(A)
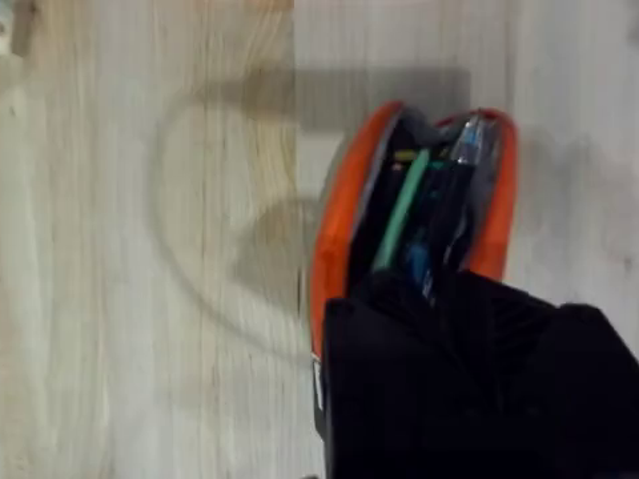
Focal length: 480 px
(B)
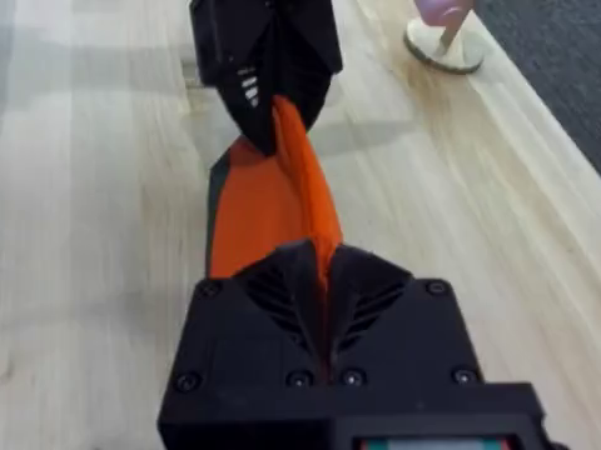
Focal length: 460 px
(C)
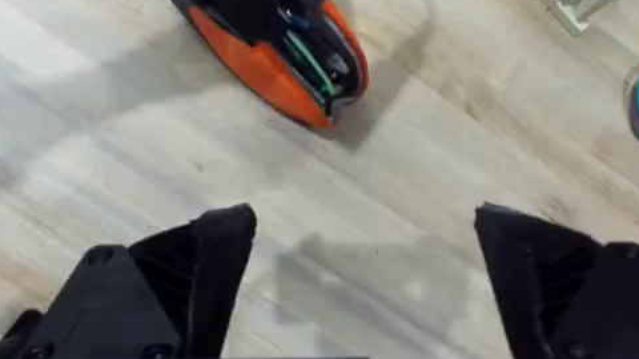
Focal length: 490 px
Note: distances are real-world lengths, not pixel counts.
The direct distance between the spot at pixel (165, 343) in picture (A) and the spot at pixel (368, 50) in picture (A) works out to 9.4in.
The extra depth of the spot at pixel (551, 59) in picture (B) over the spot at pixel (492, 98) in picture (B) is 75.2in.
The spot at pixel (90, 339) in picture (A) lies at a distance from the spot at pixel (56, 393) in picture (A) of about 2.0in.
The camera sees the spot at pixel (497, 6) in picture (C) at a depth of 21.3in.
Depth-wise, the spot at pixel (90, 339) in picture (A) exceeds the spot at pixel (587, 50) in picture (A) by 1.8in.
